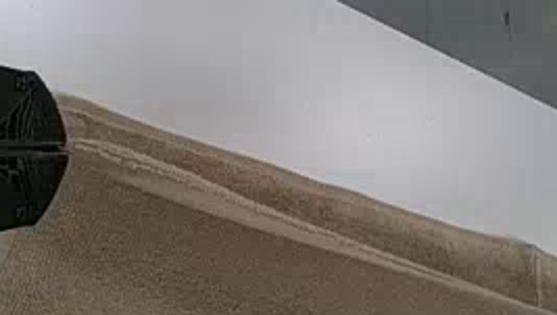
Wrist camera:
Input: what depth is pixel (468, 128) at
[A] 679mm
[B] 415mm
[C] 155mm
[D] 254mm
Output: B
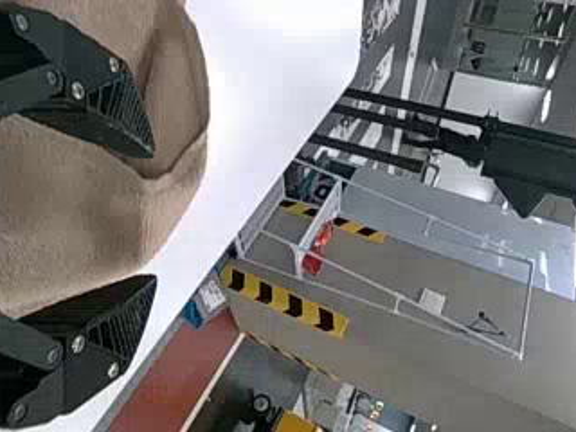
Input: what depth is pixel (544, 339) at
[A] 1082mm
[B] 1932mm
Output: B
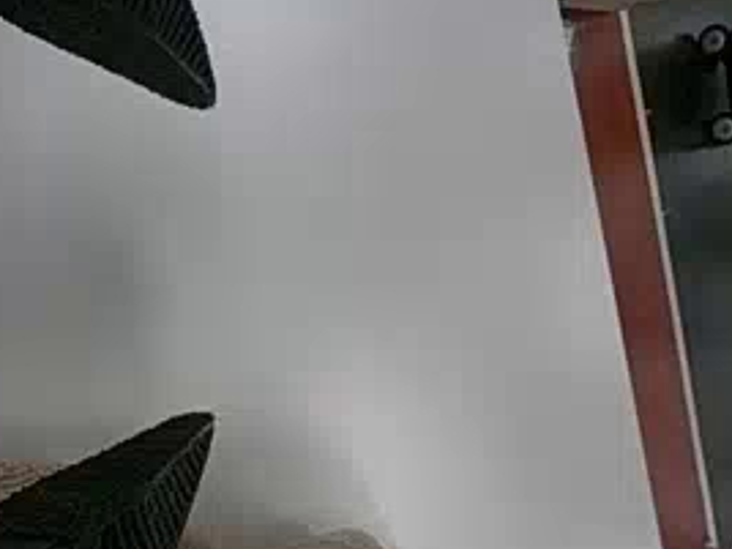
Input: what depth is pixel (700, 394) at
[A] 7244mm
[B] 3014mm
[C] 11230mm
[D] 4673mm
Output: B
